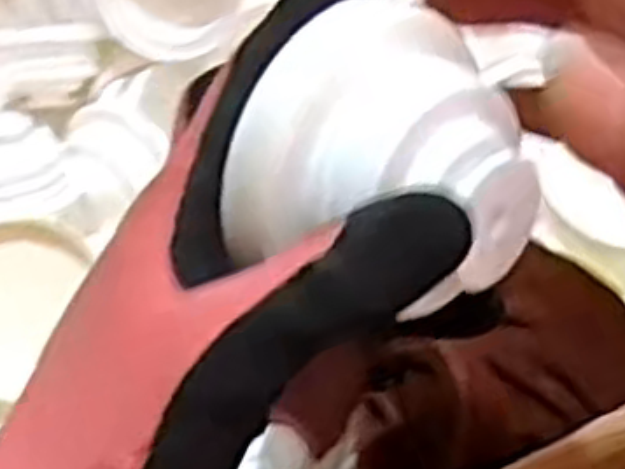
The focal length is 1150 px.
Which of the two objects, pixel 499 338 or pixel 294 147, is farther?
pixel 499 338

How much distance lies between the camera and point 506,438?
460mm

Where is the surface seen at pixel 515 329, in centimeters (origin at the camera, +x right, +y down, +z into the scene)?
(8.4, 3.9, 48.5)

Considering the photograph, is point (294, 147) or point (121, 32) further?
point (121, 32)

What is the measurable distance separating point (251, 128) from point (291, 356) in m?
0.051

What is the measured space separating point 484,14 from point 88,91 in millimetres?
347

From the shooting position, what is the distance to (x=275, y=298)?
23.9 centimetres

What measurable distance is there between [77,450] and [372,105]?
0.325ft

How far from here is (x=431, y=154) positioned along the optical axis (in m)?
0.256

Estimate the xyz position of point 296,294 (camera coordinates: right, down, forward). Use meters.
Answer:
(-0.003, 0.012, 0.239)

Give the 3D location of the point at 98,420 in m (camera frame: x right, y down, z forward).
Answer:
(-0.045, 0.040, 0.244)

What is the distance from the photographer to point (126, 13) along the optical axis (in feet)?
1.896

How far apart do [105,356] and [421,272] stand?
7.0cm

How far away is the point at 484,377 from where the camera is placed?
1.522ft

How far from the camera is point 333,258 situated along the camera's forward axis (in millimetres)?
239

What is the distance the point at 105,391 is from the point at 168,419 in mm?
18

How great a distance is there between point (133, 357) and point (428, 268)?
2.56 inches

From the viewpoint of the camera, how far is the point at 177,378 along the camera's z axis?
236 millimetres

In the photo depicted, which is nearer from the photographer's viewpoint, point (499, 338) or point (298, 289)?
point (298, 289)

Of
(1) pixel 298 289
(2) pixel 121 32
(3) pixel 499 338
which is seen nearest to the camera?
(1) pixel 298 289

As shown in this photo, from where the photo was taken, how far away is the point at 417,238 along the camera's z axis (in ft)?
0.801

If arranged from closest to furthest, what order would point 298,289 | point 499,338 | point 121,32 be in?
1. point 298,289
2. point 499,338
3. point 121,32

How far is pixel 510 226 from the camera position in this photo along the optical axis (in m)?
0.264
